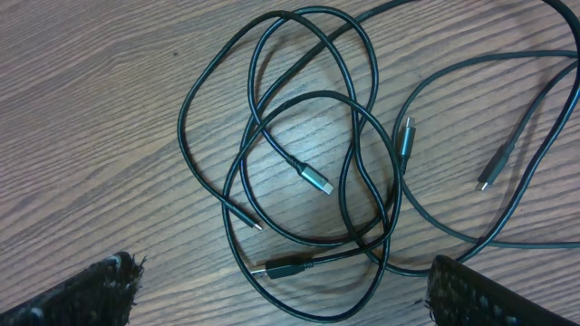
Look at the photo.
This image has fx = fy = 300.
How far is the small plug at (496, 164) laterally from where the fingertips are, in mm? Right 154 mm
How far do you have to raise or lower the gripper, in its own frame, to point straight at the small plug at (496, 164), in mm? Down 21 mm
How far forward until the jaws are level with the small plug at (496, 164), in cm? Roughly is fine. 13 cm
